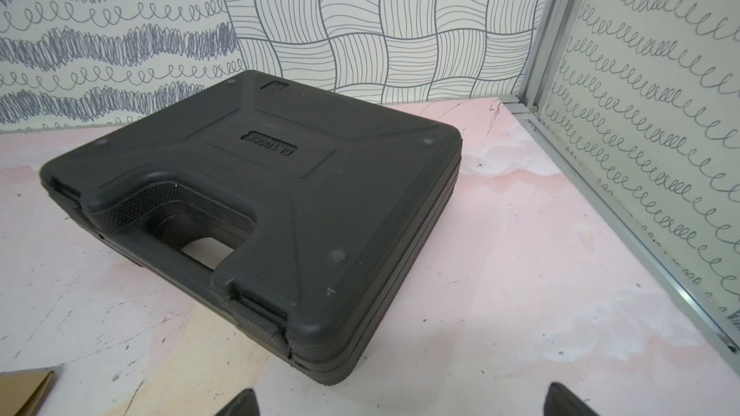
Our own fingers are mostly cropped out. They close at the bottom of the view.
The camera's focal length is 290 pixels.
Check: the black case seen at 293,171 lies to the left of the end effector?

Yes

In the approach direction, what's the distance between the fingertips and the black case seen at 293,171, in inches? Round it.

5

